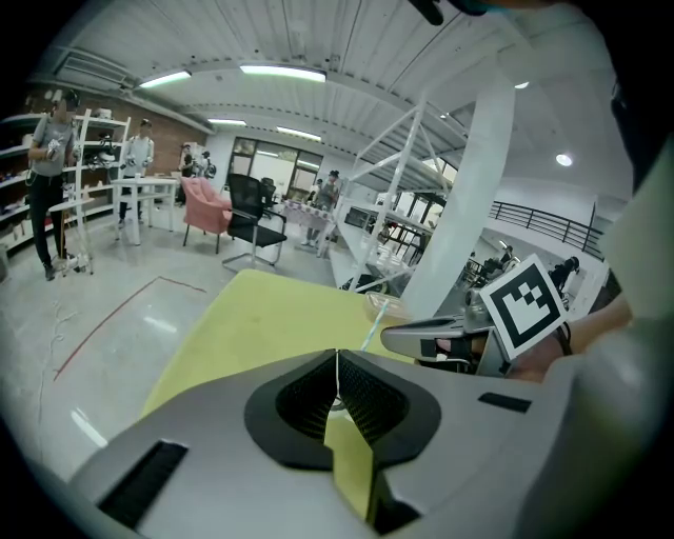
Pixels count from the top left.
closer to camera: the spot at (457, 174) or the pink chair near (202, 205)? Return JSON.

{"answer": "spot at (457, 174)"}

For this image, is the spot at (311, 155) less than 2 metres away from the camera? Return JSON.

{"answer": false}

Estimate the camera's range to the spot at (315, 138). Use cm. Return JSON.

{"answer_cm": 337.9}

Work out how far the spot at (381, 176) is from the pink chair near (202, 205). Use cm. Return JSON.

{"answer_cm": 209.1}

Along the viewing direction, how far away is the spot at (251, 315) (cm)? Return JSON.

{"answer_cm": 33.8}

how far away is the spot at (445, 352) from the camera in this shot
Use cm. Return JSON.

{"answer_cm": 13.8}

